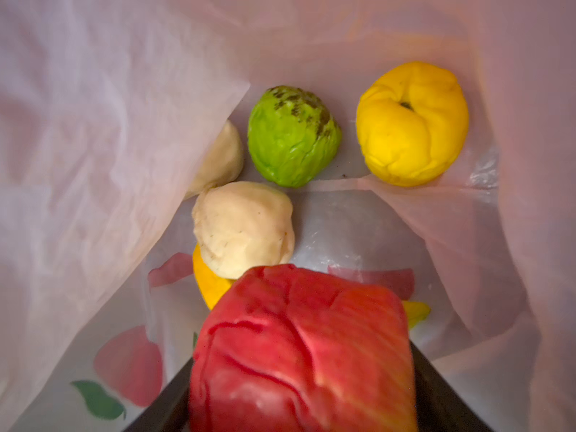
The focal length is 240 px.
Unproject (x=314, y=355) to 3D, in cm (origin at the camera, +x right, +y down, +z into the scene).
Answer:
(0.7, 3.3, 6.2)

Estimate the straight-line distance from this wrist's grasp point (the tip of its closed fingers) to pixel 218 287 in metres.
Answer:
0.101

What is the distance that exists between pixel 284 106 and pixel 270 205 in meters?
0.066

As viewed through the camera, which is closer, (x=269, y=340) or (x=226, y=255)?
(x=269, y=340)

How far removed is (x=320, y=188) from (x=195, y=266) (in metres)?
0.115

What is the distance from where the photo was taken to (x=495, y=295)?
147 mm

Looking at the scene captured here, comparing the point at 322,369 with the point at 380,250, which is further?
the point at 380,250

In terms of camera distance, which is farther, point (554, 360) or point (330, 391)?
point (554, 360)

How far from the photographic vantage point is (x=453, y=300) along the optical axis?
0.155m

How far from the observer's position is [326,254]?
192 mm

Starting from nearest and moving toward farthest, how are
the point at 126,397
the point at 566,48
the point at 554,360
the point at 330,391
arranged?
1. the point at 330,391
2. the point at 554,360
3. the point at 566,48
4. the point at 126,397

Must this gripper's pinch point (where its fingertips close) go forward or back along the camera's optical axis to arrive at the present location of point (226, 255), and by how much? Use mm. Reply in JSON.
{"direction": "forward", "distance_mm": 69}

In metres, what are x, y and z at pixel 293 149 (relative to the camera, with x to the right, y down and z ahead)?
(0.004, -0.045, 0.175)

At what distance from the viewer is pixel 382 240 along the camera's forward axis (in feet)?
0.584

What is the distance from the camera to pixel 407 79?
0.504ft

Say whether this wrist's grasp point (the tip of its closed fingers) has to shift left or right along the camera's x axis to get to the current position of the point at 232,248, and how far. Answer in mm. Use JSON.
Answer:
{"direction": "left", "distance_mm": 41}

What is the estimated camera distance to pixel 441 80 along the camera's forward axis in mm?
149

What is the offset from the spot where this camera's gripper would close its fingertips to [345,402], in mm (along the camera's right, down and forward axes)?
(9, -7, -38)

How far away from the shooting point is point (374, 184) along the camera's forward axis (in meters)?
0.186

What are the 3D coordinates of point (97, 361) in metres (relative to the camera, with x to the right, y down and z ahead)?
(-0.188, 0.135, 0.255)

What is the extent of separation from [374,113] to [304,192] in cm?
8.1

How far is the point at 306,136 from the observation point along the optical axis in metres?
0.171

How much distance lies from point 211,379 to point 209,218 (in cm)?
11.6

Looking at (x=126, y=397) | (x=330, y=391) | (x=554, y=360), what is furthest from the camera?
(x=126, y=397)

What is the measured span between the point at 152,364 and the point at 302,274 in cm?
22.6

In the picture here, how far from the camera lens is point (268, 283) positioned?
78mm

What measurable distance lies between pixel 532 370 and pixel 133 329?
0.313m
